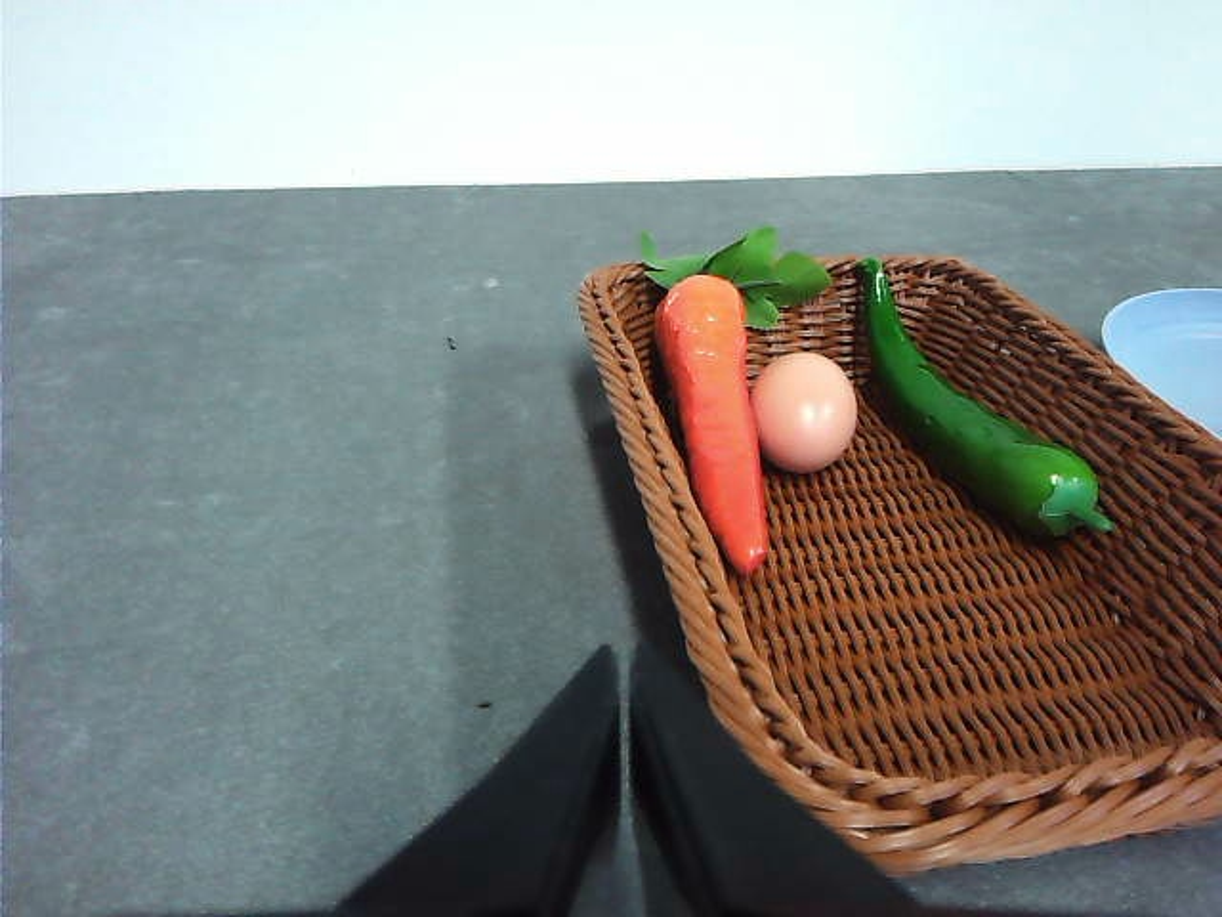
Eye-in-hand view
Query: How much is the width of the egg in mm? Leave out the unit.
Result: 41
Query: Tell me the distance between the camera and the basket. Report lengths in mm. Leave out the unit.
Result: 265
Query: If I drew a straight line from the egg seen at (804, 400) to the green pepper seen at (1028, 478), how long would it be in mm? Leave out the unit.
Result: 84
